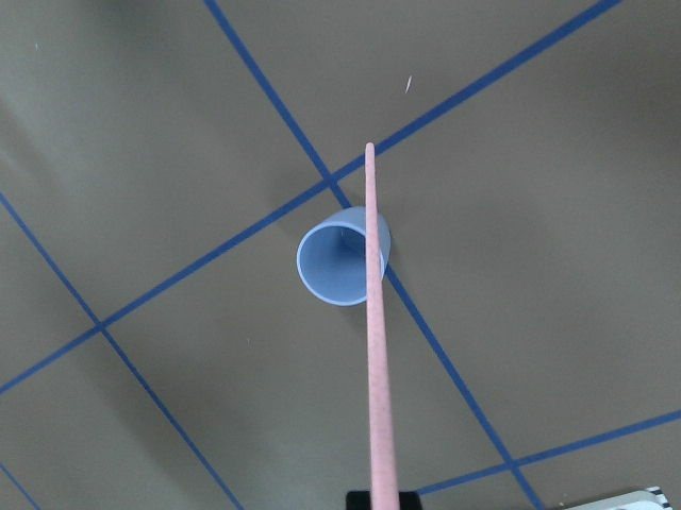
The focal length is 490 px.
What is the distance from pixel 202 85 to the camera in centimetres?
51.8

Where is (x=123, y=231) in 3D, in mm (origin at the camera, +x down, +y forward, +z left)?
(-28, 611, 271)

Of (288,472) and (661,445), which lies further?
(288,472)

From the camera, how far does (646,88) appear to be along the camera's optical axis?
413mm

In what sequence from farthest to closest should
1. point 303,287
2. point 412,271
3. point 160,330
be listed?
point 160,330, point 303,287, point 412,271

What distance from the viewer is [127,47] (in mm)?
525

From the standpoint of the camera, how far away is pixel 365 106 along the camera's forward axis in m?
0.48

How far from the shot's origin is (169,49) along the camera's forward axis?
0.51m

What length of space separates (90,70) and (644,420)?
2.322ft

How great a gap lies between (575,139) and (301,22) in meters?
0.28

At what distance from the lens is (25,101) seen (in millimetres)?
584

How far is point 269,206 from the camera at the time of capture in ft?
1.79

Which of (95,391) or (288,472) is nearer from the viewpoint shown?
(288,472)

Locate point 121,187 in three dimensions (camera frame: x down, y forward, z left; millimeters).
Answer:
(-79, 589, 263)

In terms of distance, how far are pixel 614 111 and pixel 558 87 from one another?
5.2 centimetres

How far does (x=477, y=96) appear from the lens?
0.45 meters

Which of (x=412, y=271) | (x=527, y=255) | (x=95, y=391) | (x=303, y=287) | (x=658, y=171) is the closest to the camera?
(x=658, y=171)

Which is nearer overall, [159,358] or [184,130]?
[184,130]

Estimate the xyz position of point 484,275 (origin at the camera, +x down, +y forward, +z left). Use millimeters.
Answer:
(23, 507, -147)

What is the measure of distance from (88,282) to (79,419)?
253 millimetres

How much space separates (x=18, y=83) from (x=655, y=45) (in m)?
0.66

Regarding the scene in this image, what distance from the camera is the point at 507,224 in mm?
483

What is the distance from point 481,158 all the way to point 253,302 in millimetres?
310
